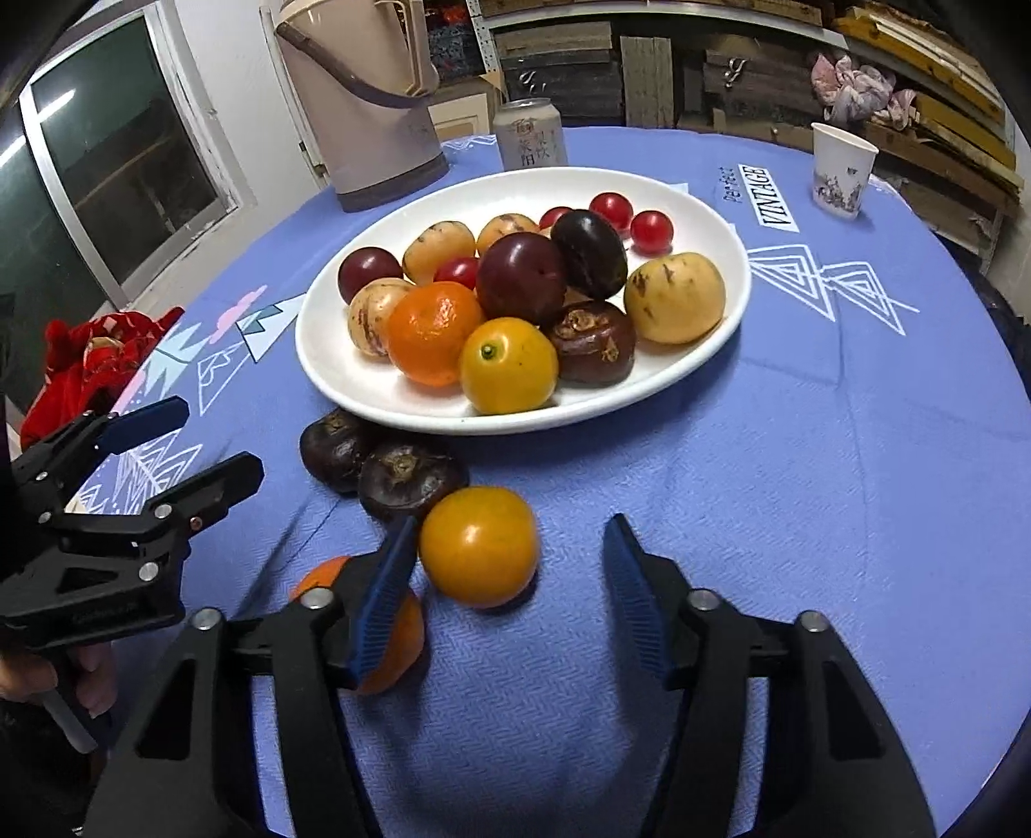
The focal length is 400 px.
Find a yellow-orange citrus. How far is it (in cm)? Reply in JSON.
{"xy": [479, 545], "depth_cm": 10.7}
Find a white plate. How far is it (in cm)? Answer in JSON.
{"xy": [734, 302], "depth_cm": 14.3}
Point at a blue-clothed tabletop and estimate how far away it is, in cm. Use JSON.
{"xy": [837, 483], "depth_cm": 11.8}
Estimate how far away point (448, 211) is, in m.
0.279
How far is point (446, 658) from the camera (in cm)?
11.7
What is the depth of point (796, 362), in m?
0.157
